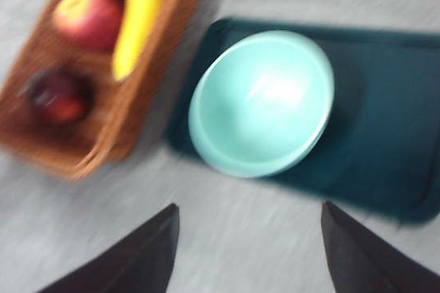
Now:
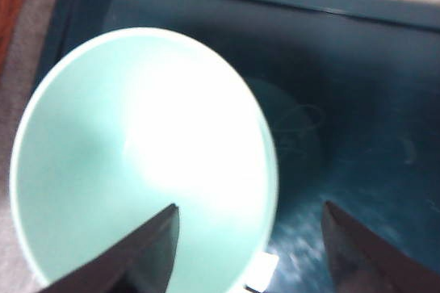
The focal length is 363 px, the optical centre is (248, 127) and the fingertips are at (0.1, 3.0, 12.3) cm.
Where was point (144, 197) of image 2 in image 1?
[254, 124]
